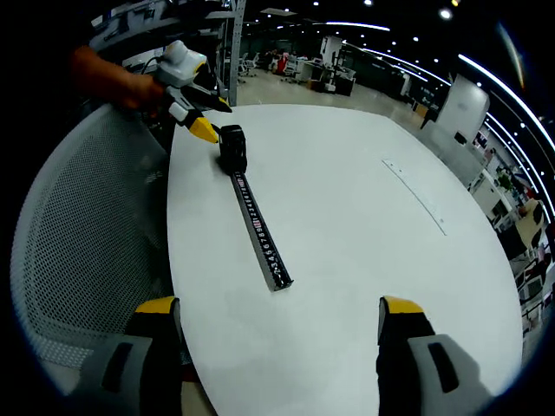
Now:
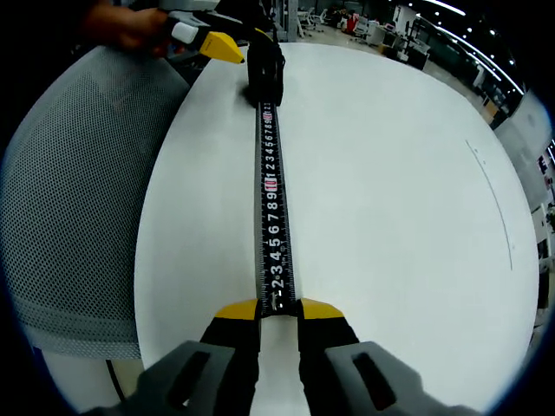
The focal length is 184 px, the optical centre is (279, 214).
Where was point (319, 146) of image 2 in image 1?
[276, 198]
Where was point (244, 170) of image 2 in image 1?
[235, 220]
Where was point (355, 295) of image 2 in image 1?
[318, 276]
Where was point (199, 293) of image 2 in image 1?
[228, 297]
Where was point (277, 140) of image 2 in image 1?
[251, 197]
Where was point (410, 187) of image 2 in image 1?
[337, 210]
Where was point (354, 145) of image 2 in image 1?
[297, 193]
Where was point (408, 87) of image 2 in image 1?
[333, 132]
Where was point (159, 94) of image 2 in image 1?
[149, 162]
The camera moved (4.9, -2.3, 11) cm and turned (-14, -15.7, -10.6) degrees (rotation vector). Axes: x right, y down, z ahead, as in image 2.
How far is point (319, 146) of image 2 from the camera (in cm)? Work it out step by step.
Same point in image 1: (276, 198)
Lens distortion: too large to triangulate
Depth by eye ≈ 18.8 cm
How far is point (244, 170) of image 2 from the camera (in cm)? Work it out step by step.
Same point in image 1: (235, 220)
Lens distortion: small
Without the rotation = (235, 220) rotated by (14, 15.7, 10.6) degrees = (290, 171)
Parallax in x = 290 − 244 = 46 px
Pixels from centre = 290 − 279 = 11 px
Depth = (focal length × move right − pixels from centre × move ahead) / parallax = (184 × 4.9 − 11 × 11) / 46 = (901.6 − 121) / 46 = 780.6 / 46 = 17.0 cm
